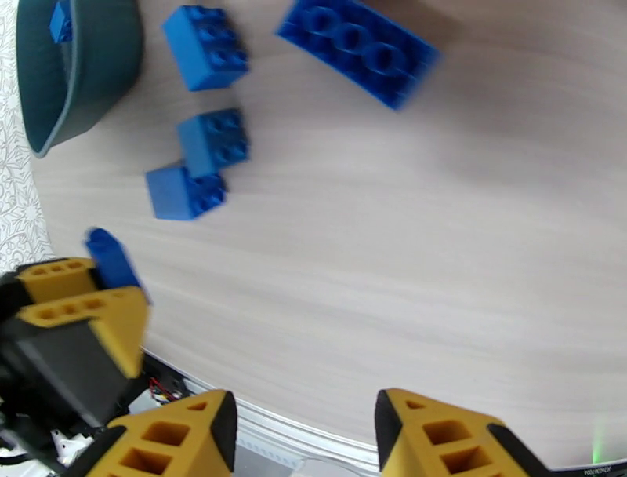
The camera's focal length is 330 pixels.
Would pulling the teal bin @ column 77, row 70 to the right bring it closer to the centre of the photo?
yes
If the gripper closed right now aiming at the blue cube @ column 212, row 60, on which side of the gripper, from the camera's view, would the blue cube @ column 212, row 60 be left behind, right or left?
left
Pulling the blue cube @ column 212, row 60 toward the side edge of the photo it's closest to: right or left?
left
